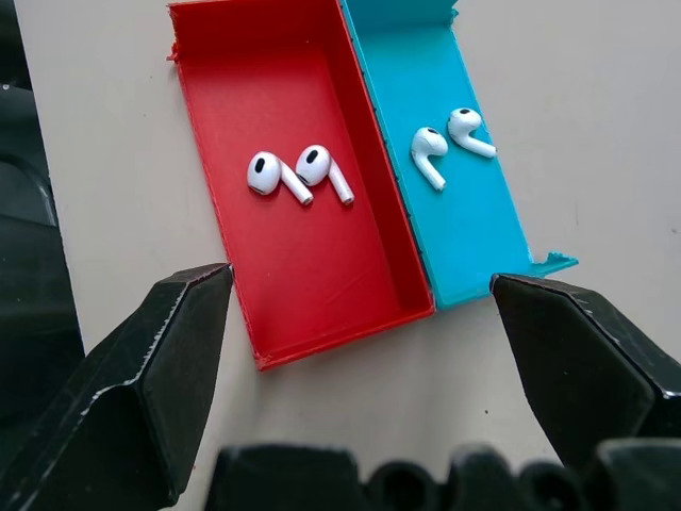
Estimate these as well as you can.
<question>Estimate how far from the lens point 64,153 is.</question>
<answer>17.6 centimetres.</answer>
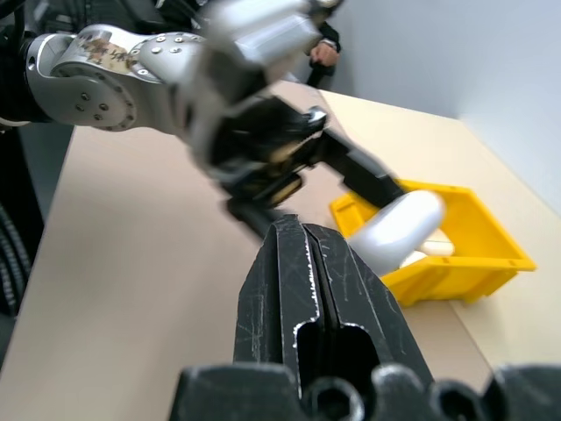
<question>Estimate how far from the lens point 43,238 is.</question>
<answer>27.5 centimetres.</answer>
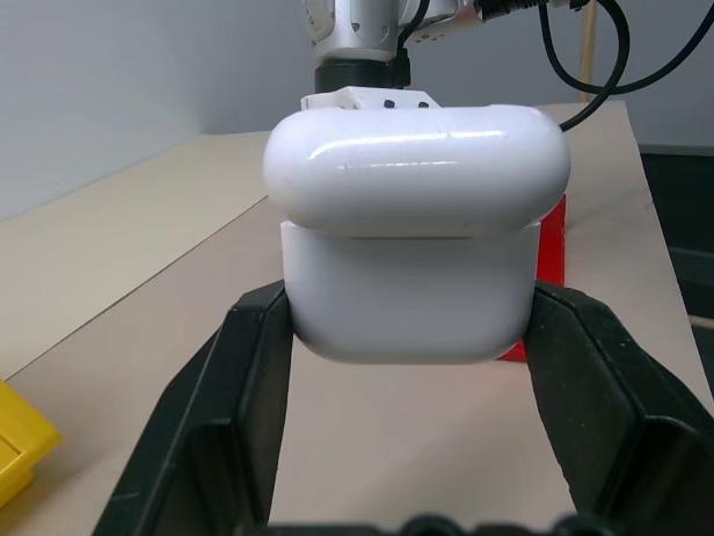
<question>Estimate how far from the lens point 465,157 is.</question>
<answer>6.7 centimetres.</answer>
